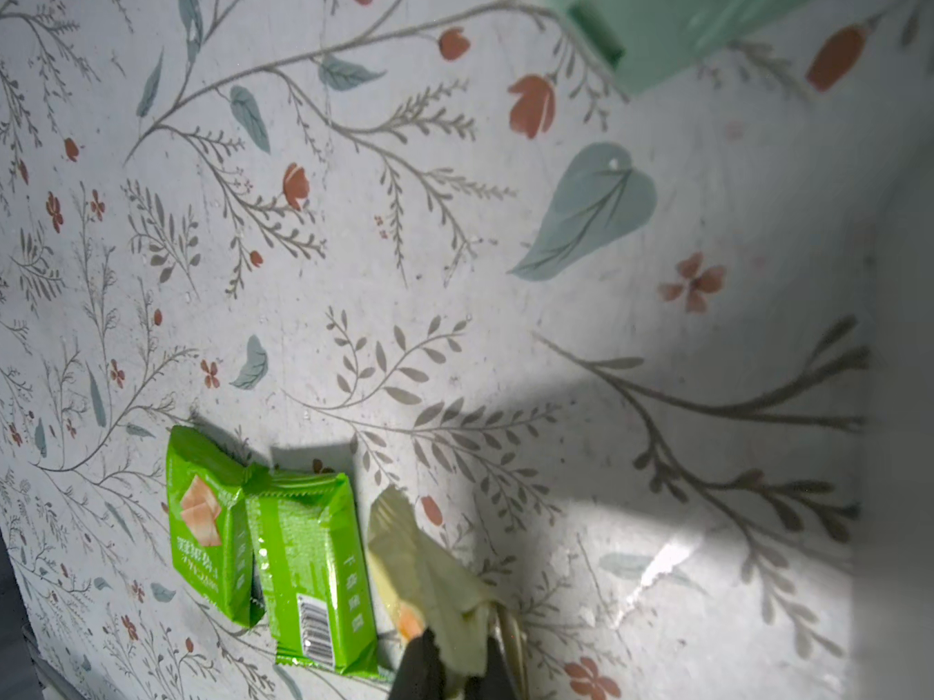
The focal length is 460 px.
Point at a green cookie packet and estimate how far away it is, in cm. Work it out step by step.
Location: (301, 507)
Edge pixels: (294, 473), (329, 669)
Size in pixels = sqrt((329 - 294)^2 + (669 - 473)^2) = 199 px
Actual size ≈ 6.8 cm
Distance = focal length * actual size / size in pixels = 460 * 6.8 / 199 = 15.7 cm
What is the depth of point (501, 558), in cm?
13.6
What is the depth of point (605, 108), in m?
0.096
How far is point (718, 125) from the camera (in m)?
0.087
